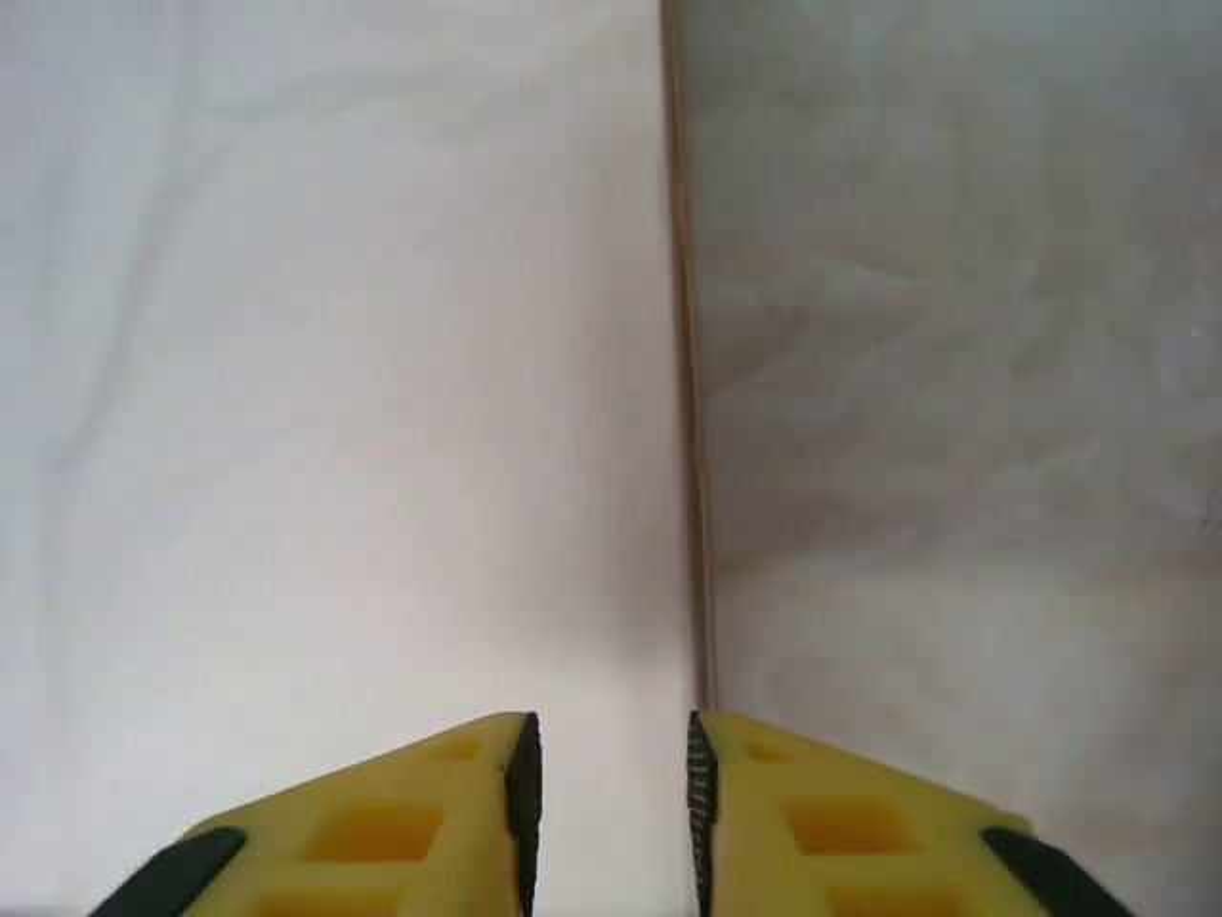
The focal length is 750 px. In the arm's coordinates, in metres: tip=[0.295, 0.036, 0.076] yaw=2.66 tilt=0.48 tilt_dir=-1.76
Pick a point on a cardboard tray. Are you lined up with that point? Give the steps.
Cardboard tray: at (686, 344)
Where the gripper would land: (660, 635)
Offset right in the image ≈ 0.006 m
Offset up in the image ≈ 0.062 m
Image right, in the arm's axes = (cos(yaw), sin(yaw)) = (cos(2.66), sin(2.66)) = (-0.886, 0.463)
Image up, in the arm's axes = (-sin(yaw), cos(yaw)) = (-0.463, -0.886)
Move = offset right × image right + offset up × image up = 0.006 × (-0.886, 0.463) + 0.062 × (-0.463, -0.886) = (-0.034, -0.052) m
Goal = tip + move = (0.295, 0.036) + (-0.034, -0.052) = (0.261, -0.016) m
Length of the move = √((-0.034)² + (-0.052)²) = 0.062 m
Lined up (within 0.02 m)? 0.062 ≥ 0.02, so no
